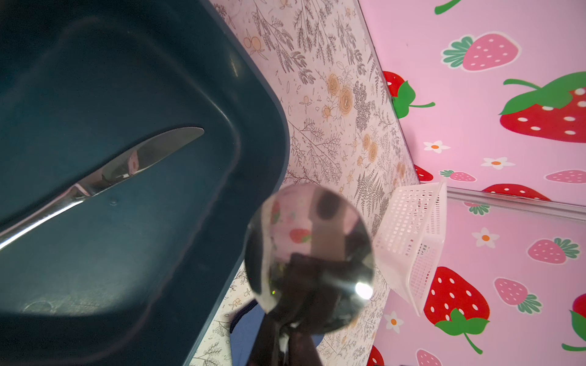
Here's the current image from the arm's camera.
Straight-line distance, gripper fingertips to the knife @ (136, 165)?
About 6 in
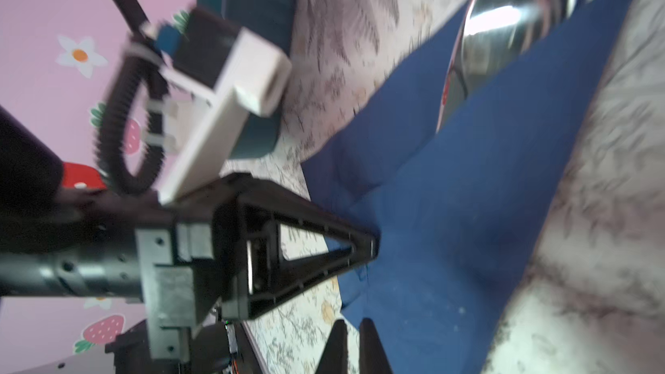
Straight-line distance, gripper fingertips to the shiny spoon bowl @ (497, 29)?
About 5 in
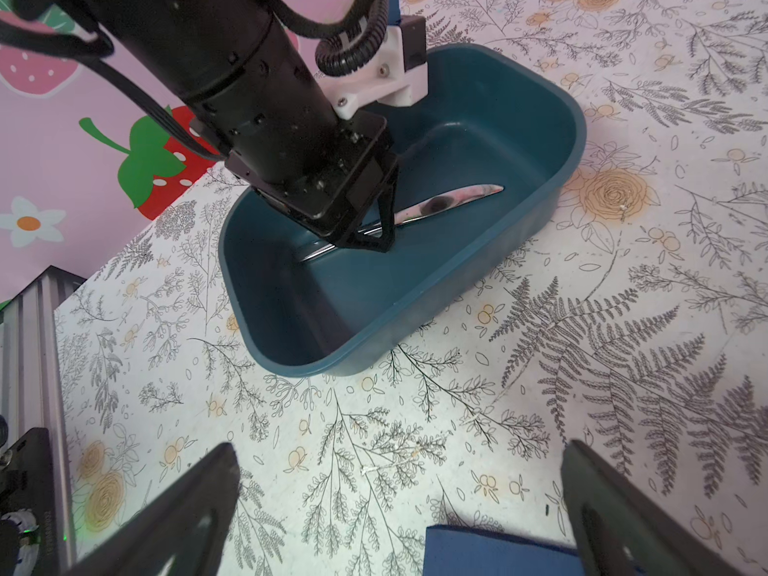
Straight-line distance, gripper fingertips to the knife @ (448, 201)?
About 8 in
